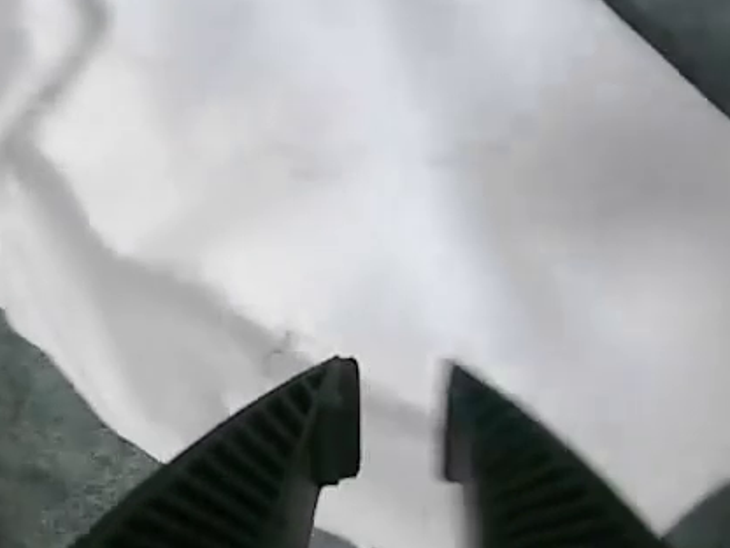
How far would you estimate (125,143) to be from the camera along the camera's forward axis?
17.3 centimetres

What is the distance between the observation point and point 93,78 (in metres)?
0.17

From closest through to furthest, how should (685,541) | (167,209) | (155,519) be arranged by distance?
(155,519)
(167,209)
(685,541)

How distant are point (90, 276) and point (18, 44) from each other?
5.4 cm

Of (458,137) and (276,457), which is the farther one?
(458,137)

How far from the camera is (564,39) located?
156 mm

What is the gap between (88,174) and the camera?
0.582ft

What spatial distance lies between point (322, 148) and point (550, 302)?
64 millimetres

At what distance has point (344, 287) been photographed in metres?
0.19

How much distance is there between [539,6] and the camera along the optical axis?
153mm

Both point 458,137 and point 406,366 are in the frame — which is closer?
point 458,137

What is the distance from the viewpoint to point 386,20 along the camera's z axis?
6.17 inches

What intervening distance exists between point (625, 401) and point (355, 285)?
7.4cm

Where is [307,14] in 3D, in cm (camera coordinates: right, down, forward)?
(-1.1, -5.2, 15.7)

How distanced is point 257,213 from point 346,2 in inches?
1.99

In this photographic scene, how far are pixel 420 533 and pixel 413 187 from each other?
0.334 feet

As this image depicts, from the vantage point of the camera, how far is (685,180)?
167 millimetres

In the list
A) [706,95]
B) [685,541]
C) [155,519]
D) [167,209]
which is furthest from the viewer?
[685,541]

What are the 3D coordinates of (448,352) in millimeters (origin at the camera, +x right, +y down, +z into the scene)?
(20, 19, 191)

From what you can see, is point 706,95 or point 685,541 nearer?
point 706,95

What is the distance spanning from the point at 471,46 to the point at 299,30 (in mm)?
35

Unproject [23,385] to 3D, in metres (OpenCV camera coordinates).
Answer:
(-0.085, 0.028, 0.206)

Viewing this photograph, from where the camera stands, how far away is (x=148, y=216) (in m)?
0.18
